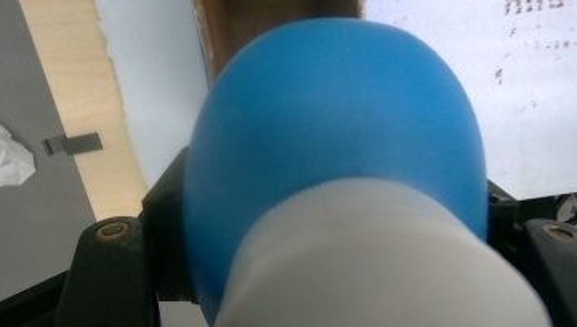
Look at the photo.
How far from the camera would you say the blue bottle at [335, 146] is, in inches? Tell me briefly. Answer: Somewhere near 3.0 inches.
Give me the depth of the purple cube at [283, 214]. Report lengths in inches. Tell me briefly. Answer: I can't see the purple cube here.
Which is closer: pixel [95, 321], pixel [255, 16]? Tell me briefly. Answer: Pixel [95, 321] is closer to the camera.
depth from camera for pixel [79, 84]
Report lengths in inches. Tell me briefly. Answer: Somewhere near 14.8 inches.
